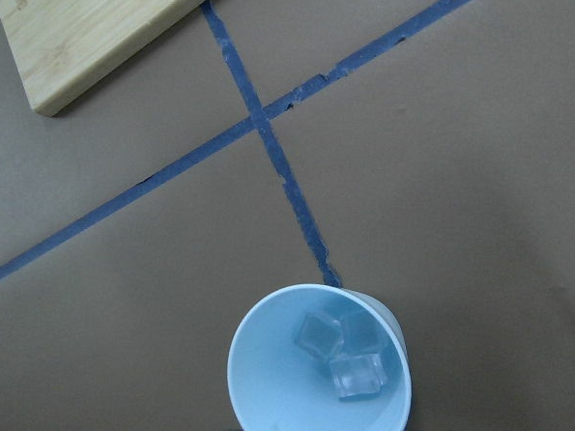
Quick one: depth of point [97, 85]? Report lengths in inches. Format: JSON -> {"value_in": 13.3}
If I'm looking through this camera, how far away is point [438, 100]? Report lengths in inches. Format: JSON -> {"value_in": 10.0}
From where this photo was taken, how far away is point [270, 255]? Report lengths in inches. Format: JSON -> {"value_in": 11.0}
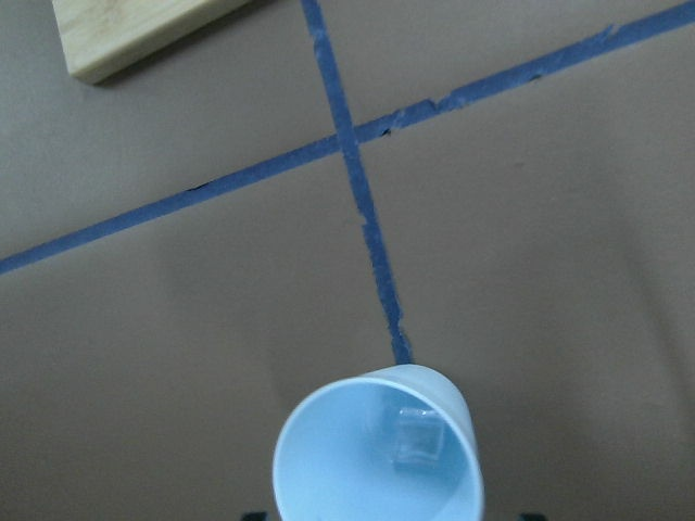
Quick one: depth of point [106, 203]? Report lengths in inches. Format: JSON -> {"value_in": 12.5}
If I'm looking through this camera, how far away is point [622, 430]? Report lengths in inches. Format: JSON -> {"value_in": 8.9}
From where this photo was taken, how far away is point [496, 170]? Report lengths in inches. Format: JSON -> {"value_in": 9.7}
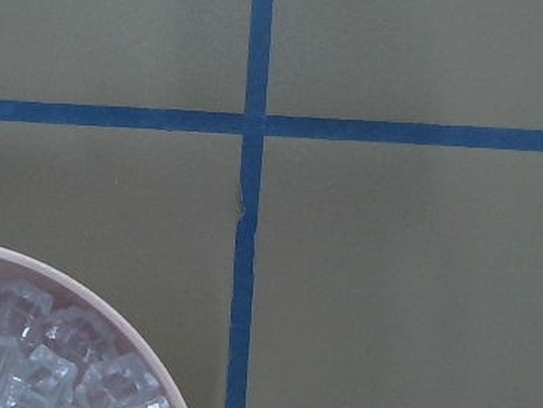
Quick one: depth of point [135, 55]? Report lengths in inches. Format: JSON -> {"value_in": 13.0}
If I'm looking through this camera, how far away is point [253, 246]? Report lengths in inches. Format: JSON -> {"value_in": 12.9}
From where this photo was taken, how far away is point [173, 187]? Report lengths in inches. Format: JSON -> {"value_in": 12.9}
